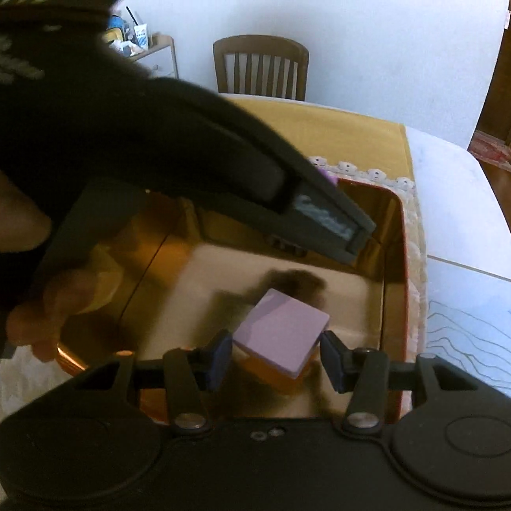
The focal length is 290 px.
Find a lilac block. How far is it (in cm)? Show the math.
Position in the image: (282, 330)
Edge pixels: (248, 313), (313, 350)
Size in the image = √((313 - 248)² + (350 - 313)²) = 75 px
True size ≈ 3.8 cm
Depth = focal length · true size / size in the image = 290 · 3.8 / 75 = 14.7 cm
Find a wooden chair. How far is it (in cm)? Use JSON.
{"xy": [260, 65], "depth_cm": 90.9}
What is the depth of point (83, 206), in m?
0.076
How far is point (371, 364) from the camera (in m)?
0.083
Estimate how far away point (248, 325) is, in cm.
14.6
